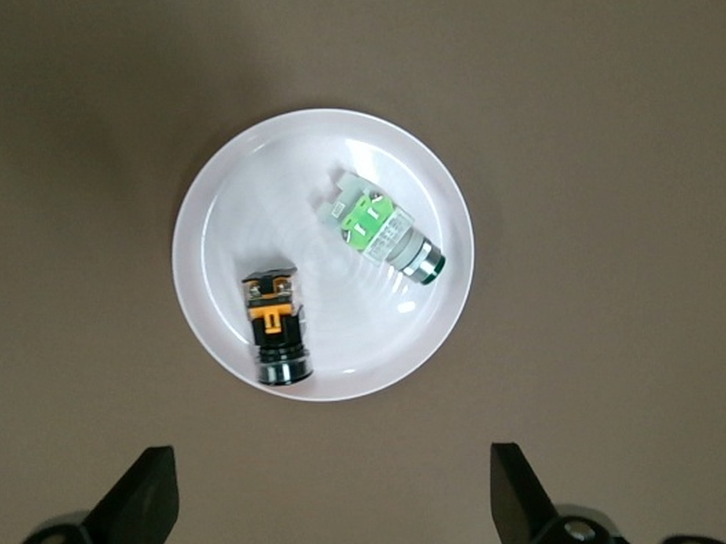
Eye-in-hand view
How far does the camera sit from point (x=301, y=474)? From the viewpoint of this photo, point (x=301, y=474) is 37.9 cm away.
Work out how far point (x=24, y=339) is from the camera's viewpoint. Point (x=24, y=339) appears at a camera distance of 33.0 cm.
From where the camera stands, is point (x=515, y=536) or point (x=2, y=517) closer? Of point (x=515, y=536) and point (x=2, y=517), the lower depth value goes to point (x=515, y=536).
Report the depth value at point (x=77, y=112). From the lens, point (x=77, y=112) is about 30.1 cm away.
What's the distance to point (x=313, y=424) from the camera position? In this image, the depth of point (x=313, y=424) is roughly 37.1 cm.
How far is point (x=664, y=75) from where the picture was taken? Point (x=664, y=75) is at a depth of 33.8 cm.
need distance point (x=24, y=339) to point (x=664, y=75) The straight-line distance between point (x=24, y=339) and point (x=664, y=75) is 43.9 cm.
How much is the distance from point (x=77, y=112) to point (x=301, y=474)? Going straight from point (x=77, y=112) to point (x=301, y=474) covers 27.4 cm.
